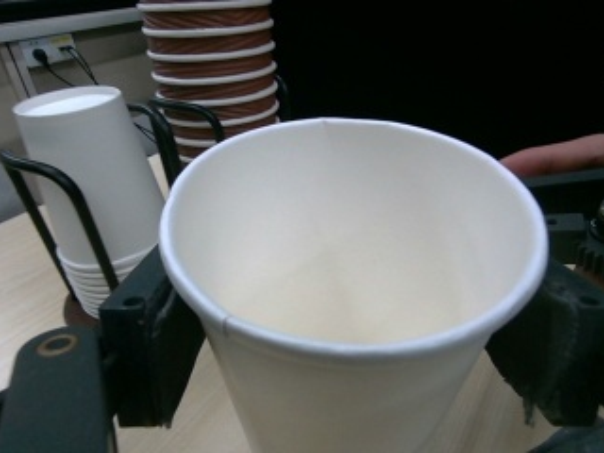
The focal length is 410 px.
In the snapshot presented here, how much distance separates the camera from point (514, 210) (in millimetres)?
73

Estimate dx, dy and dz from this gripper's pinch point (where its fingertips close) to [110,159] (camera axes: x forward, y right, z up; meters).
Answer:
(0.109, -0.114, 0.044)

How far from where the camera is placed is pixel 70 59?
55.55 inches

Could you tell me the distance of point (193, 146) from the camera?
0.286 meters

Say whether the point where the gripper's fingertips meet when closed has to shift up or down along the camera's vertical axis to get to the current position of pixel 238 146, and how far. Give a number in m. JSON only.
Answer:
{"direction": "up", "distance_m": 0.025}

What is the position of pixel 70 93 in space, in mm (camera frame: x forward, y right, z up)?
(234, -132, 76)

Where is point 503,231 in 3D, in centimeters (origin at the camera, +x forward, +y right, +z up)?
(7.6, 3.8, -0.1)

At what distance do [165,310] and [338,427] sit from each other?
0.035 meters

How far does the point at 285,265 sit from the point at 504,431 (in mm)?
172

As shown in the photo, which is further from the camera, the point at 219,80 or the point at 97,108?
the point at 219,80

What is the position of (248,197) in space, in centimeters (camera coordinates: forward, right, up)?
(9.4, -1.2, 0.7)

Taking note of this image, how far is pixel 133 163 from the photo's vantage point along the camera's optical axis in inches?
9.24

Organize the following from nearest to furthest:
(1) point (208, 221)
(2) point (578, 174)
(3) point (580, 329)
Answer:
(3) point (580, 329), (1) point (208, 221), (2) point (578, 174)

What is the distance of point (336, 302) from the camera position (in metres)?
0.123

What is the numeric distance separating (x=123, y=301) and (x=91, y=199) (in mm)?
178

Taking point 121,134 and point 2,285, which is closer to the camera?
point 121,134

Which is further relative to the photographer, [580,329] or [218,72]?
[218,72]

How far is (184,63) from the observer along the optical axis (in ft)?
0.850

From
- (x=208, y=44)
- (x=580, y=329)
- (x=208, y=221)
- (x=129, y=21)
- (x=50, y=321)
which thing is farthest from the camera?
(x=129, y=21)

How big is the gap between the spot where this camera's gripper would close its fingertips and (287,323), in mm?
27

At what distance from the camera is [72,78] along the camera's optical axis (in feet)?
4.711

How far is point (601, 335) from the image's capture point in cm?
6.4

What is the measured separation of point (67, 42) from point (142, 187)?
1.471m

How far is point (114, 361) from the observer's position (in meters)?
0.067

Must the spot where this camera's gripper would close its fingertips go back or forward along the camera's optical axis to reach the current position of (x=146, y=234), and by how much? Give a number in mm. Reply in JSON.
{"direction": "forward", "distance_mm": 136}

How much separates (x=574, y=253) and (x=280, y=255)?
11.8cm

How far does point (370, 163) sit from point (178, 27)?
0.206m
